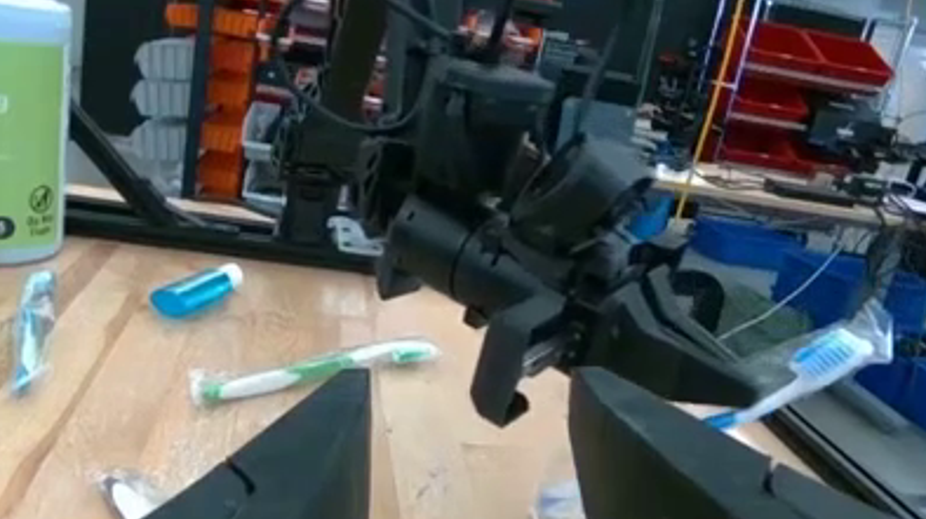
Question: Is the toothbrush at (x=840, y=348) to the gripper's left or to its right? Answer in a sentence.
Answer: Horizontally, the toothbrush at (x=840, y=348) is offset from the gripper to the right.

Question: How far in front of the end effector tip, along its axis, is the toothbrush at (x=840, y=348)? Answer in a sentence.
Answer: Depth-wise, along the approach, the toothbrush at (x=840, y=348) lies in front of the fingers by 19.2 centimetres.

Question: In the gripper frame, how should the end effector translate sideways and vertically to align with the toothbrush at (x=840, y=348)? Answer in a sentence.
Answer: The sideways and vertical offset from the gripper's axis to the toothbrush at (x=840, y=348) is 17.7 centimetres right and 8.9 centimetres down.

